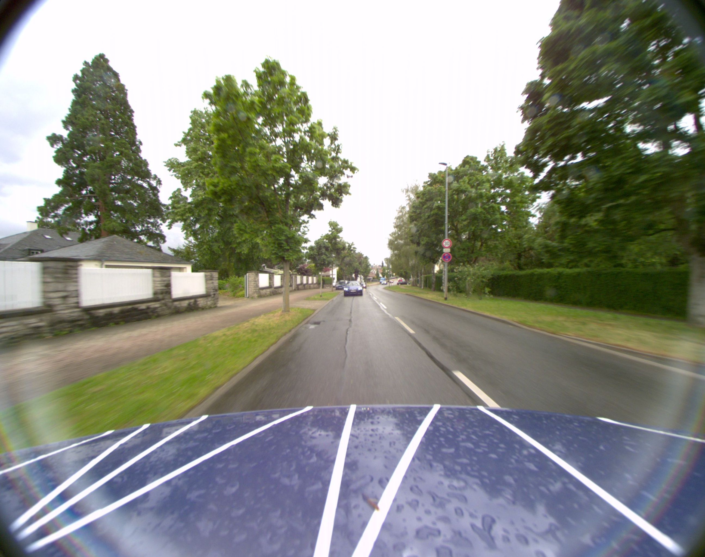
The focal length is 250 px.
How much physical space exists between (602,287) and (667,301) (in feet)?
9.46

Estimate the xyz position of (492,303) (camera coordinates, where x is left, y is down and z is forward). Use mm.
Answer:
(-8972, 1457, 15988)

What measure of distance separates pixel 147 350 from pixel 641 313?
1924 cm

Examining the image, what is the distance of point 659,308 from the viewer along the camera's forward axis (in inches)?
434

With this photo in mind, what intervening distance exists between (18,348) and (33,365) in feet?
5.87

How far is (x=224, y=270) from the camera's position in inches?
1458

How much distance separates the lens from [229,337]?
663cm

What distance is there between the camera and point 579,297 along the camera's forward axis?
49.0 feet

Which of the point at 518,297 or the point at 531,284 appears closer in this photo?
the point at 531,284

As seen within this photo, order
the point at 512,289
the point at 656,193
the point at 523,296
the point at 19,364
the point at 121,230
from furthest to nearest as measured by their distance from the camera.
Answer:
the point at 121,230
the point at 512,289
the point at 523,296
the point at 656,193
the point at 19,364

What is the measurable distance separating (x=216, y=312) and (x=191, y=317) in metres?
1.59

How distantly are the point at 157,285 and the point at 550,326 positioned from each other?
1382 cm

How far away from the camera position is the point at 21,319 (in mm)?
5397

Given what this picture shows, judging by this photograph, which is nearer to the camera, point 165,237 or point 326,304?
point 326,304

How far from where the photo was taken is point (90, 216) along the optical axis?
93.9ft

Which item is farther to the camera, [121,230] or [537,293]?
[121,230]

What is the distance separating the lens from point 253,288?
18076 mm

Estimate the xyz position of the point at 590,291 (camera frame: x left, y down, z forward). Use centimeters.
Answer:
(-1357, 59, 1419)

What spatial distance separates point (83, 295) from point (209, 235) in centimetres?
2067

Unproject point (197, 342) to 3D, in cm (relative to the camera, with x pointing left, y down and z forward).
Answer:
(394, 153, 623)

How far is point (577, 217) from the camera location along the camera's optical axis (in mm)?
7341

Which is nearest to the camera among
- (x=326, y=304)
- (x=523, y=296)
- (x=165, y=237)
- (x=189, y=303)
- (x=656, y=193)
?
(x=656, y=193)

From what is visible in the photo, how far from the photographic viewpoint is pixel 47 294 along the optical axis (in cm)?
591
